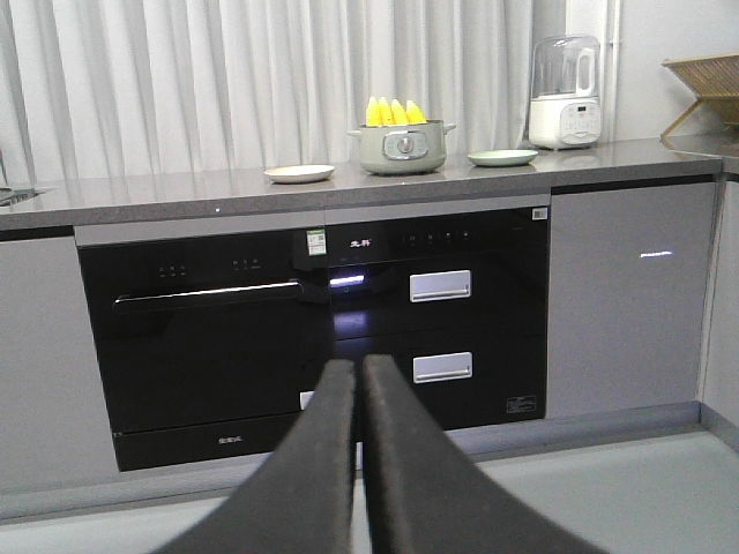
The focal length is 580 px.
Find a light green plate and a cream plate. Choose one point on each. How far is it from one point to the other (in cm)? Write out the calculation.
Light green plate: pixel (501, 156), depth ≈ 159.5 cm
Cream plate: pixel (300, 173), depth ≈ 162.7 cm
Difference in the image plane ≈ 55.9 cm
Depth difference = 162.7 − 159.5 = 3.2 cm
Distance = √(difference in the image plane² + depth difference²) = √(55.9² + 3.2²) = 56.0 cm
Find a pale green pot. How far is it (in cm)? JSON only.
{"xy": [402, 149], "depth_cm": 149.9}
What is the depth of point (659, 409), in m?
1.722
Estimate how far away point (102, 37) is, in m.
1.833
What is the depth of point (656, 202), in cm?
152.0
